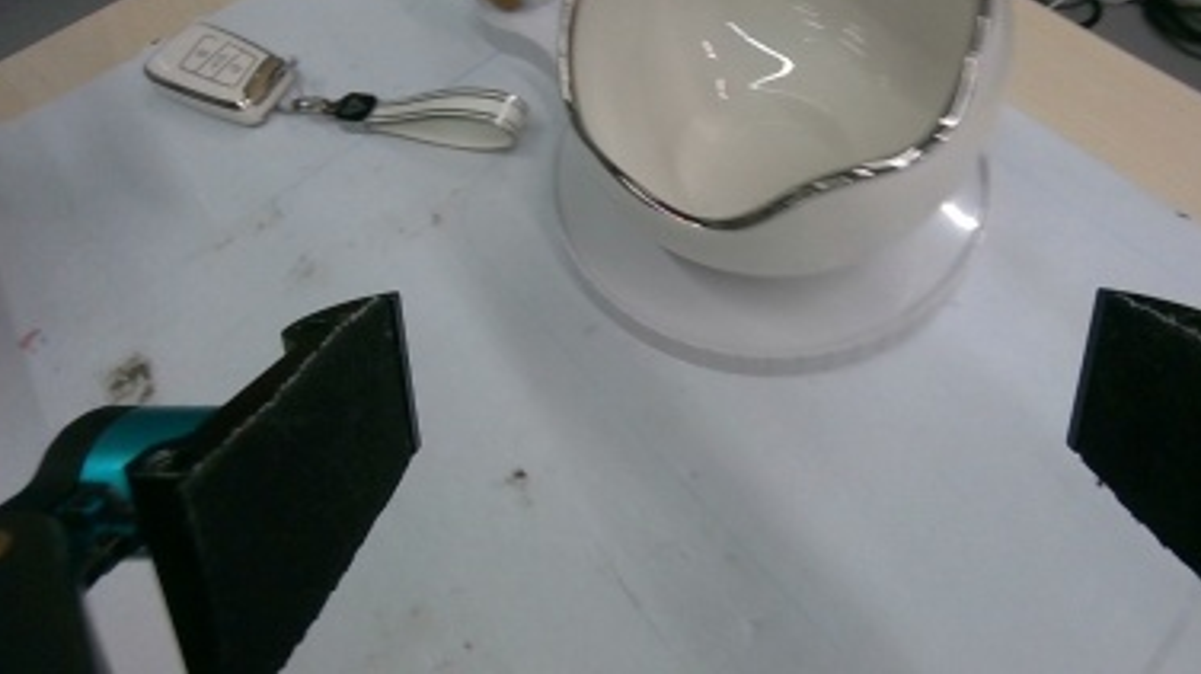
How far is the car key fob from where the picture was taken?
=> It's 12.4 inches away.
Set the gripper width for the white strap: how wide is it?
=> roughly 0.9 inches
